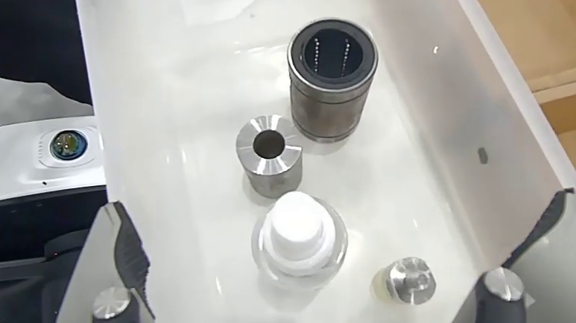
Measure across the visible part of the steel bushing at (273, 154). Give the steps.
True size ≈ 3.8 cm
Opposite edges: (243, 168), (305, 140)
Size in the image = √((305 − 243)² + (168 − 140)²) = 68 px
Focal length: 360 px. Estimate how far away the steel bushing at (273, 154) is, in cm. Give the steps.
Distance = focal length × true size ÷ size in the image = 360 × 3.8 ÷ 68 = 20.1 cm
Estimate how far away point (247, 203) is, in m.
0.244
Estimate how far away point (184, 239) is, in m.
0.234
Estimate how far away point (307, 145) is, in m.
0.259
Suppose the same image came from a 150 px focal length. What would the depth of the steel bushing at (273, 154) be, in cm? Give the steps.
Distance = focal length × true size ÷ size in the image = 150 × 3.8 ÷ 68 = 8.4 cm
